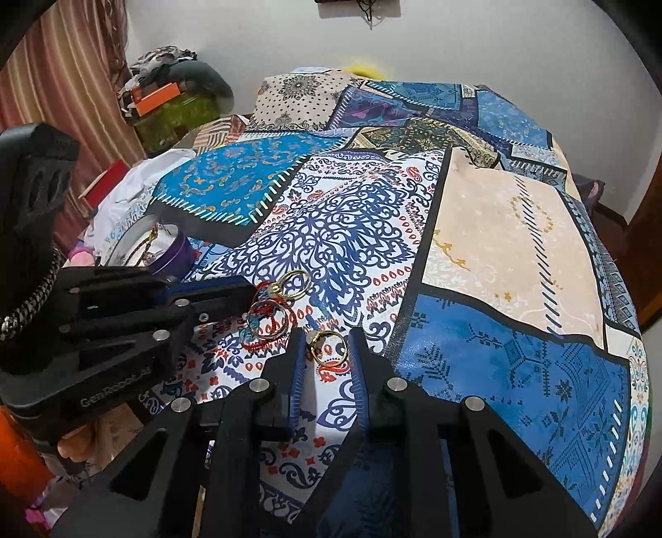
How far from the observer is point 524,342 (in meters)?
0.105

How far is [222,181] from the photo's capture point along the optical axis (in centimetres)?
30.1

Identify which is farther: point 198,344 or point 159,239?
point 159,239

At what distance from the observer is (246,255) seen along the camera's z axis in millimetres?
165

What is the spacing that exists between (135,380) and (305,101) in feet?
1.964

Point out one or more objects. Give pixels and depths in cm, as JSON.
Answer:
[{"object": "stone", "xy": [311, 336], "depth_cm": 12.2}]

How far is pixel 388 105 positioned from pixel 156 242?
1.836 ft

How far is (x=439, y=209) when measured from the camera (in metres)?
0.174

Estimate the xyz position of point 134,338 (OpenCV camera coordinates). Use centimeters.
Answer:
(-7.6, 2.6, 8.0)

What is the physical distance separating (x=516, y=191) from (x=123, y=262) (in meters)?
0.432

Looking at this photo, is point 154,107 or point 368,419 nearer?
point 368,419

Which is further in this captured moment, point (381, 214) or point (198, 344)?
point (381, 214)

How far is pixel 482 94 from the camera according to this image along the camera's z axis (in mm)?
462

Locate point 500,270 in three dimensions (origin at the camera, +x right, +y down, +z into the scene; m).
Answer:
(0.119, -0.002, 0.141)

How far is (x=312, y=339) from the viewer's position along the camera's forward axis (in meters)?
0.121

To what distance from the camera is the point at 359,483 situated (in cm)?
6.5

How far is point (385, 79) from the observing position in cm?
104.3

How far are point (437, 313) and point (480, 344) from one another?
0.028m
